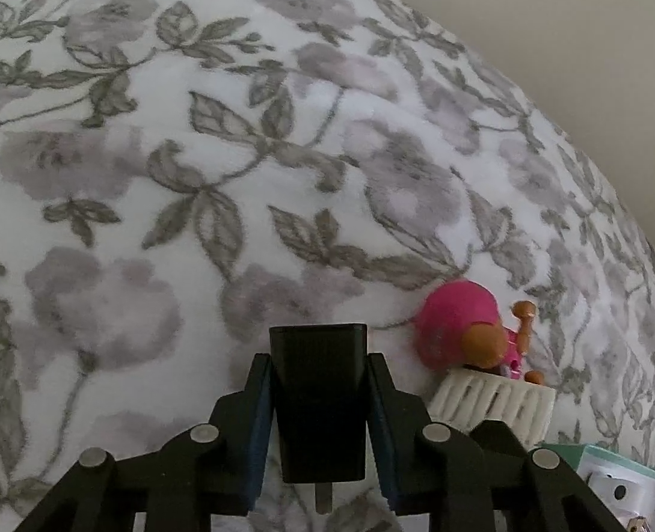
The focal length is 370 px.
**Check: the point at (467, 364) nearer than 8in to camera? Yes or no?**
Yes

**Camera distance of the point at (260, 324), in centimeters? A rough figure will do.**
14cm

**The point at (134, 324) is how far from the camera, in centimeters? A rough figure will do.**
12cm

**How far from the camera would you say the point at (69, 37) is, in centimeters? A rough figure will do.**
15cm

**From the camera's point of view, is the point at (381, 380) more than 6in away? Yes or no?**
No

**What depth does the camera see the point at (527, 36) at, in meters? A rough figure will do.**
0.26m

